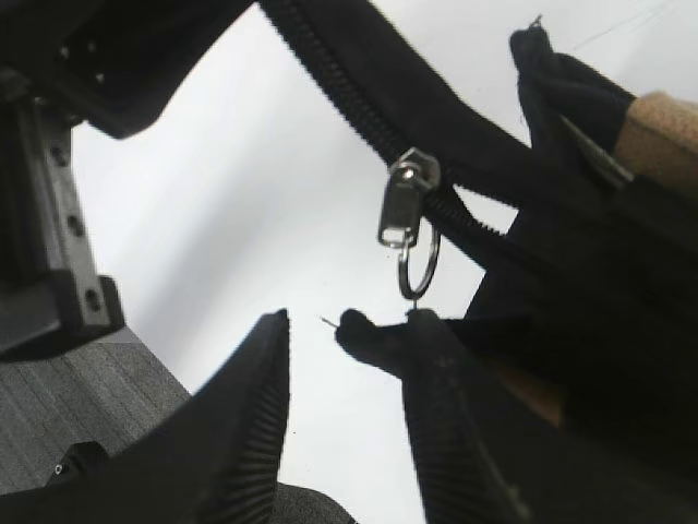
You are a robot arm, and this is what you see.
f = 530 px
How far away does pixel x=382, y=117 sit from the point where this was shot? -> 0.136 meters.
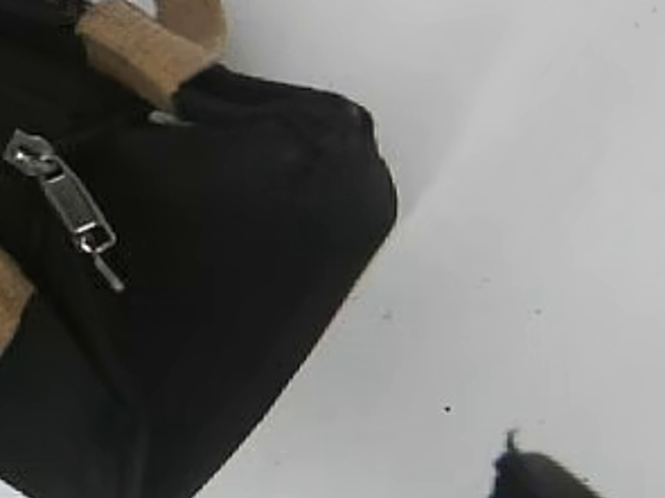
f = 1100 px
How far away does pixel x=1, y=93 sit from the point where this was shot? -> 0.256 meters.
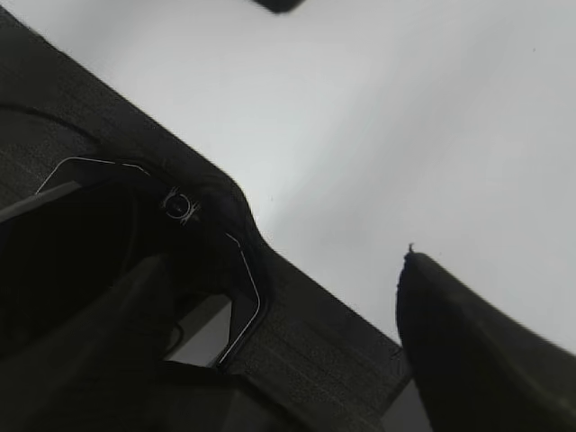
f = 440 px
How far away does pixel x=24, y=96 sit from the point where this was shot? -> 1.009 meters.
